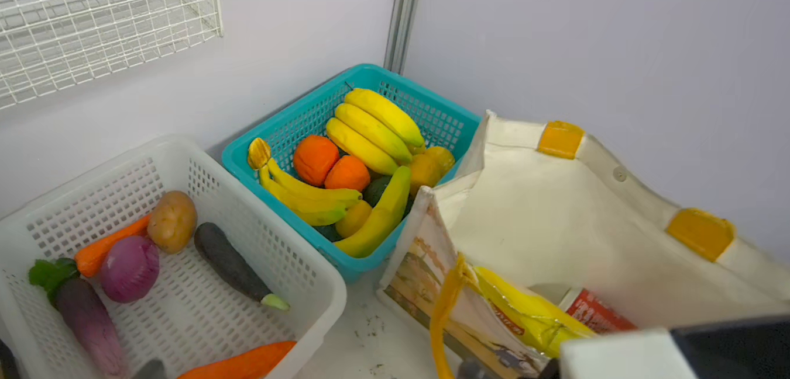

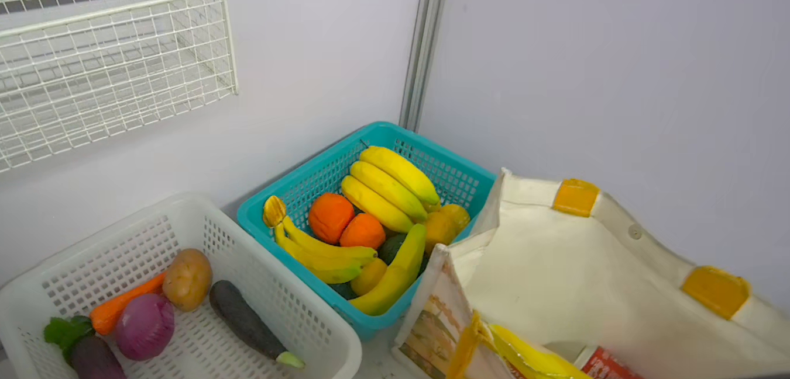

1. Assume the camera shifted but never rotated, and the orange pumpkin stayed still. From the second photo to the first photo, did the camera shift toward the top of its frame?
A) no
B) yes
A
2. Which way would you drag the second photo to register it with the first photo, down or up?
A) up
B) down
A
